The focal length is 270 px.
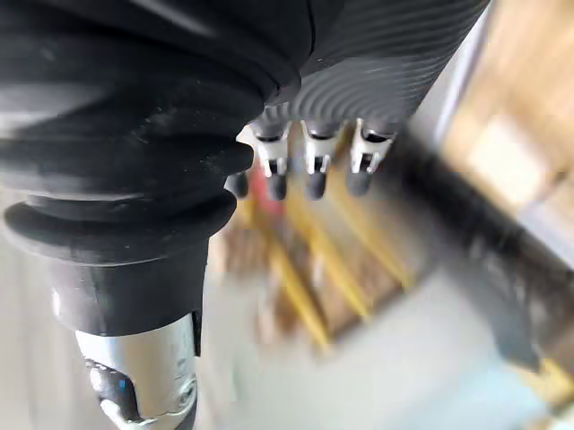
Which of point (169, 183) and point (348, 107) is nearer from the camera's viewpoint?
point (169, 183)

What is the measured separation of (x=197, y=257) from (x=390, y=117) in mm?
79

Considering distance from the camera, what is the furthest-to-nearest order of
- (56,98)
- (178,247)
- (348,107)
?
(348,107) → (178,247) → (56,98)

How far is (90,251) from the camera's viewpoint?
51 millimetres

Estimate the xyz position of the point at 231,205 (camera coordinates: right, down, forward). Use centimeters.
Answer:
(-1.3, -0.5, 6.9)

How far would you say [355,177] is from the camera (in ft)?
0.519

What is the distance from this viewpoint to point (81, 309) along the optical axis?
6.3cm

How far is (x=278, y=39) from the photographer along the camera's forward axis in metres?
0.052

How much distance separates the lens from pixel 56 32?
3.3cm

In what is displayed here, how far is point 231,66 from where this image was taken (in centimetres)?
5.1

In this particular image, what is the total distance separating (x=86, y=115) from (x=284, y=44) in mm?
38

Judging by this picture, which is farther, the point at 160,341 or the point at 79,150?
the point at 160,341

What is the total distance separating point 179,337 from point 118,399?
2.2 cm

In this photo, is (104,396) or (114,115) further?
(104,396)

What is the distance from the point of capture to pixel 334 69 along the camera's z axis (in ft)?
0.231

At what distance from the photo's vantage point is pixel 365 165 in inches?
5.94

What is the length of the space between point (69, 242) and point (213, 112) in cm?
3.7

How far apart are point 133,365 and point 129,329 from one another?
11 millimetres

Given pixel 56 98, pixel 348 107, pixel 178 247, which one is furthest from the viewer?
pixel 348 107

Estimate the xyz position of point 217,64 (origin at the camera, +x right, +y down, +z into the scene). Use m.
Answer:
(-0.012, -0.029, 0.049)

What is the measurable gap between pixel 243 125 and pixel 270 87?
0.010 metres

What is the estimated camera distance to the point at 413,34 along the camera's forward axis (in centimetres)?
6.0

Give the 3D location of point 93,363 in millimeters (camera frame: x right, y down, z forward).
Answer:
(-49, 36, 70)
